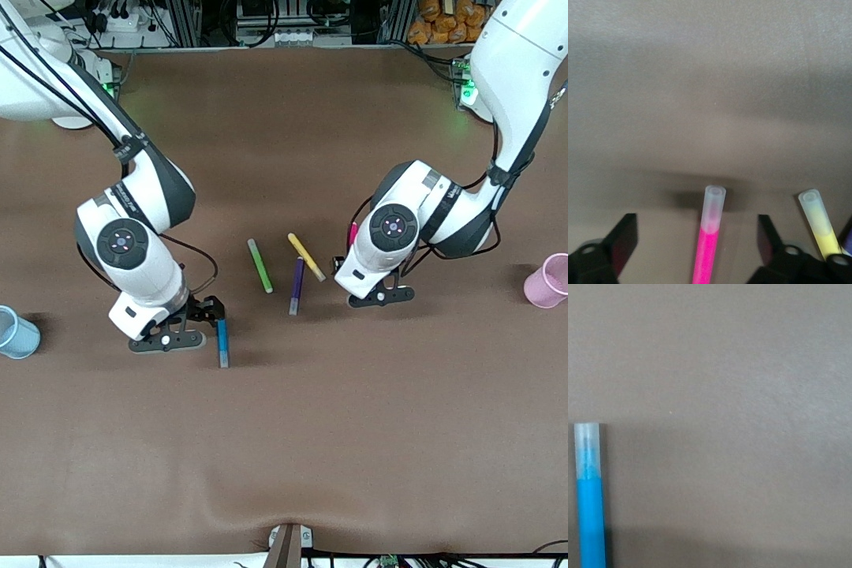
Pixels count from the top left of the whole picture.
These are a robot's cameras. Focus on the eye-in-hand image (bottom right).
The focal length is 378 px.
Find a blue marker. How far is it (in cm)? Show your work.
Position in the image: (592, 540)
Edge pixels: (578, 527), (605, 526)
Apparent size = sqrt((605 - 578)**2 + (527 - 526)**2) = 27 px
True size ~ 1.6 cm
Depth = focal length * true size / apparent size = 378 * 1.6 / 27 = 22.4 cm
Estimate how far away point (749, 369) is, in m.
0.228
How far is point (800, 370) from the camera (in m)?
0.227
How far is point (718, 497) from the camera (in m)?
0.235
